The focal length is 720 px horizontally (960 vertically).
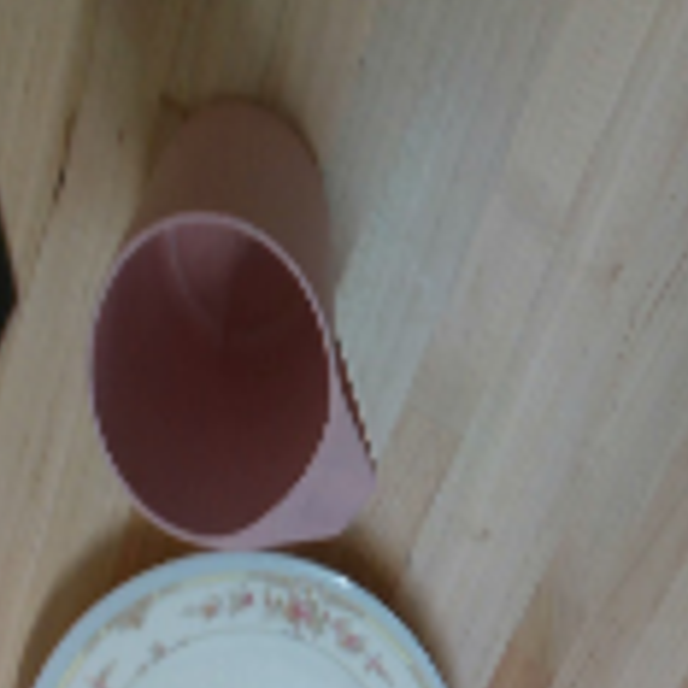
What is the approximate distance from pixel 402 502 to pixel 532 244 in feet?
0.387

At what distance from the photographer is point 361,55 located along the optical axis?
0.305 m

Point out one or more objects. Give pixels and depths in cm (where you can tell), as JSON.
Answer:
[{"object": "patterned plate", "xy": [244, 649]}, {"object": "pink mug", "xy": [238, 344], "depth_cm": 33.4}]

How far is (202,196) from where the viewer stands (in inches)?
9.60

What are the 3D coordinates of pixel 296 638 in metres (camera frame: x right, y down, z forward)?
(-0.025, 0.118, 0.389)

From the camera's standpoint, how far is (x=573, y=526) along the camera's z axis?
374mm

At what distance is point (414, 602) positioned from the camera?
0.391 m

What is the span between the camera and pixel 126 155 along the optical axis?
321 mm

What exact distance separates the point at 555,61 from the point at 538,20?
15 mm

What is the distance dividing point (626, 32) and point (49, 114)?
0.243 m

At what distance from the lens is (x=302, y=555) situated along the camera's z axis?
0.374m

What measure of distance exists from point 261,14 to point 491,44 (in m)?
0.095

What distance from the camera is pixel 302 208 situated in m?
0.267

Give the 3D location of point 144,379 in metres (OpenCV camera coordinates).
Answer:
(-0.078, 0.010, 0.284)

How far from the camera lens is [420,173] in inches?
12.58
